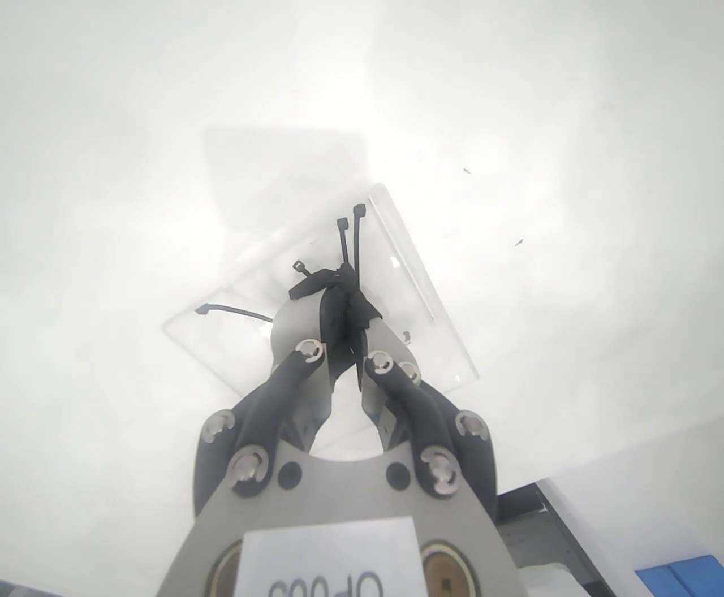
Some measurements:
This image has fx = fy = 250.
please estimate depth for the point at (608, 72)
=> It's roughly 4.0 in from the lens.
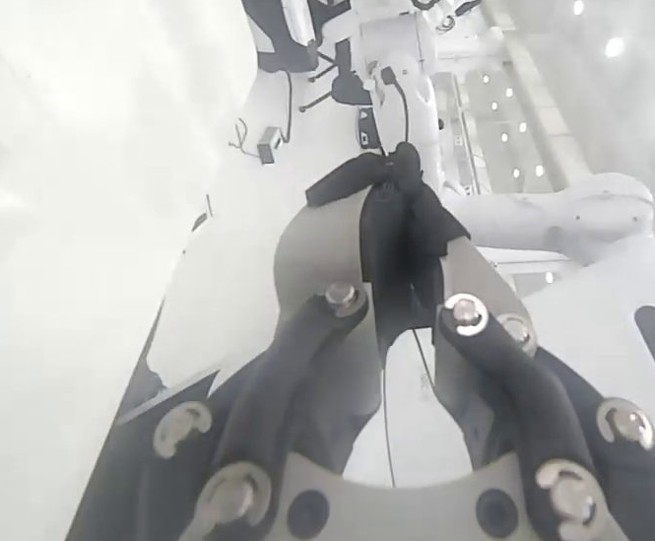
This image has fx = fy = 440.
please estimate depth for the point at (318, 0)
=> It's roughly 92.6 in from the lens.
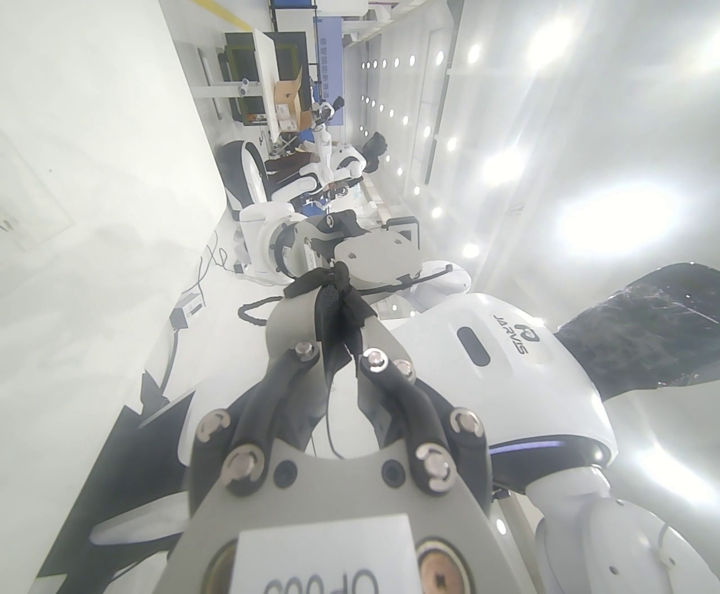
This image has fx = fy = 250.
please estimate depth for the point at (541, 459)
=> It's roughly 12.3 in from the lens.
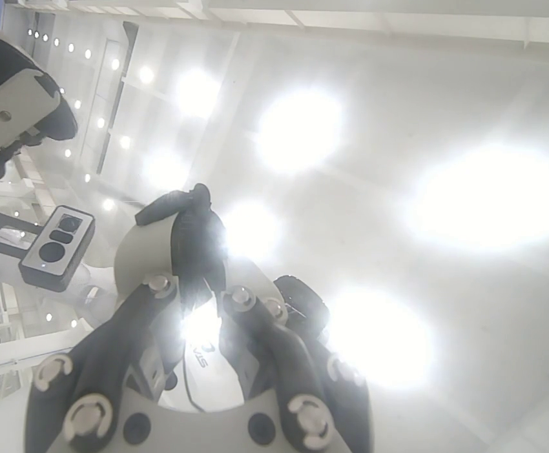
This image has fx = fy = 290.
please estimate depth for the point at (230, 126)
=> It's roughly 171.5 in from the lens.
